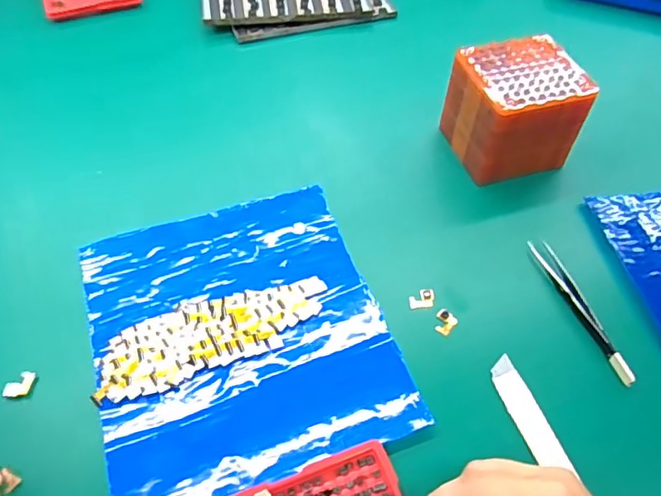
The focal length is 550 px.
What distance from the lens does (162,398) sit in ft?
1.181

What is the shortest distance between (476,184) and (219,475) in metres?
0.311

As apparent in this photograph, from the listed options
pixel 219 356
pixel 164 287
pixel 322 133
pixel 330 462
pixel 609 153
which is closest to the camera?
pixel 330 462

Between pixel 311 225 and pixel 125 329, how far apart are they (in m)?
0.159

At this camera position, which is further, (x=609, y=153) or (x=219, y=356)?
(x=609, y=153)

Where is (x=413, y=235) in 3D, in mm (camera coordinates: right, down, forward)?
(66, -9, 437)

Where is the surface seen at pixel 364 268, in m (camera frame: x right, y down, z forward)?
(0.026, 0.016, 0.419)

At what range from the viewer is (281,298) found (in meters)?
0.401

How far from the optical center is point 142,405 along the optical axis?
35.7 centimetres

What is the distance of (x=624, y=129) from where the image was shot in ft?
1.858

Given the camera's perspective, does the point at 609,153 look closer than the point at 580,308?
No

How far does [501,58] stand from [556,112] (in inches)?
2.64

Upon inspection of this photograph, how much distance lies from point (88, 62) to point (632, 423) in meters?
0.584

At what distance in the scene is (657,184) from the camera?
52.8cm

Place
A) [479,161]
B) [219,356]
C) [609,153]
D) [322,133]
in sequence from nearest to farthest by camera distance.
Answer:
[219,356]
[479,161]
[322,133]
[609,153]

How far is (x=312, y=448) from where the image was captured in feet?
1.092

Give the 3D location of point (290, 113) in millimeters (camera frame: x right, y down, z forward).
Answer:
(-37, -125, 532)

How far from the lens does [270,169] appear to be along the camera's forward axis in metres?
0.487

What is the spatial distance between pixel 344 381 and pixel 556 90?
0.276 m

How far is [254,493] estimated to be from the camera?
31.4cm

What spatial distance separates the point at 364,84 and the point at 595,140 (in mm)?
248

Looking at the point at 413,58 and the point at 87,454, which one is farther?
the point at 413,58

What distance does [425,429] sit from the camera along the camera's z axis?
0.337m
